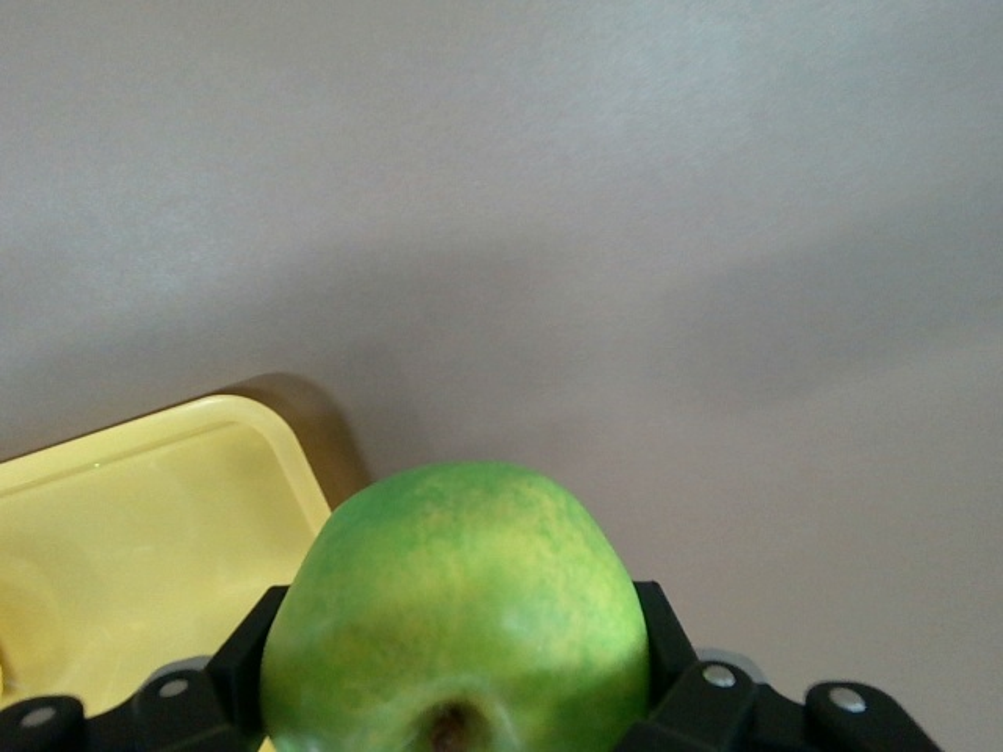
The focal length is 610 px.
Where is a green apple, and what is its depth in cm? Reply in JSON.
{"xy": [461, 614], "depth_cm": 10.5}
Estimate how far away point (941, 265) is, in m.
0.312
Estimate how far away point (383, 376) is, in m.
0.334
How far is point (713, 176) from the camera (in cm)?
30.0
